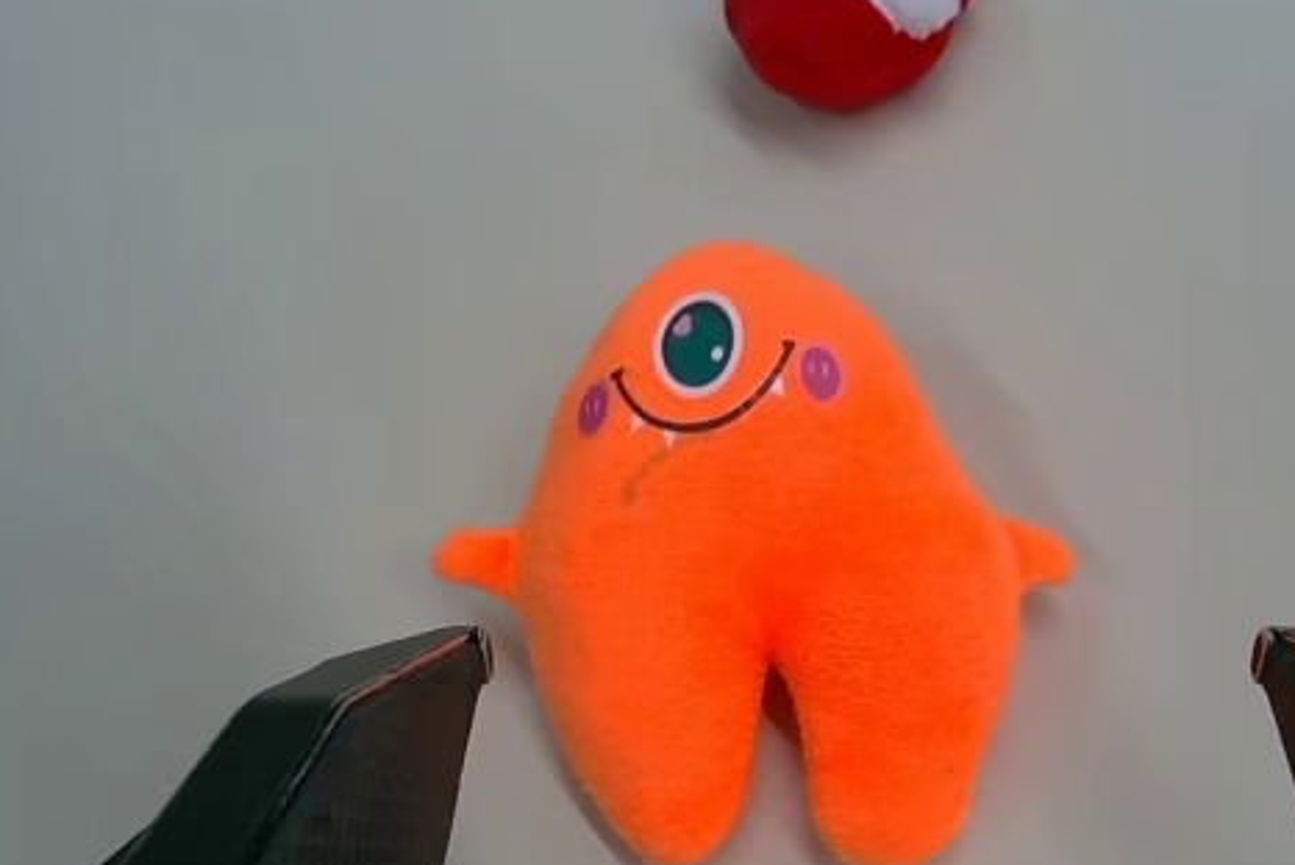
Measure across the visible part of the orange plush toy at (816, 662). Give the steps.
Real span ≈ 11.1 cm
Edge pixels: (573, 378), (960, 830)
Span in pixels = √((960 − 573)² + (830 − 378)²) = 595 px
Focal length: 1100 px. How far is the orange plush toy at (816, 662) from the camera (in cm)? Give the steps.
Depth = focal length × real span ÷ span in pixels = 1100 × 11.1 ÷ 595 = 20.5 cm
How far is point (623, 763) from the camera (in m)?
0.20
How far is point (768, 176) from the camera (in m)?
0.28
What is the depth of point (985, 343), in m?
0.26
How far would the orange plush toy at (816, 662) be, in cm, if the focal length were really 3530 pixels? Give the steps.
Depth = focal length × real span ÷ span in pixels = 3530 × 11.1 ÷ 595 = 65.9 cm
